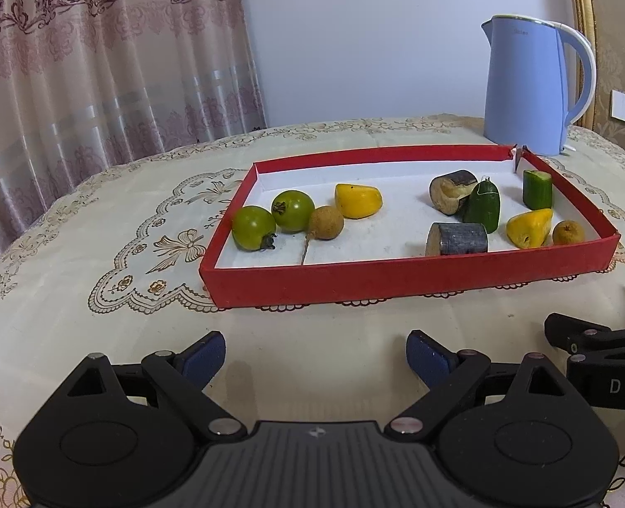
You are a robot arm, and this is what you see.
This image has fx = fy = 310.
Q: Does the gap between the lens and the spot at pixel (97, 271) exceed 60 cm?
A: no
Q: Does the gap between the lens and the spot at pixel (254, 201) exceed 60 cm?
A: no
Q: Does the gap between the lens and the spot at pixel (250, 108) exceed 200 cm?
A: no
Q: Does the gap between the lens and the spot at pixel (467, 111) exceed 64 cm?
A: yes
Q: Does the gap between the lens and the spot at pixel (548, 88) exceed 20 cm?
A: yes
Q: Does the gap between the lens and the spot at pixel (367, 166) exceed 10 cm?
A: yes
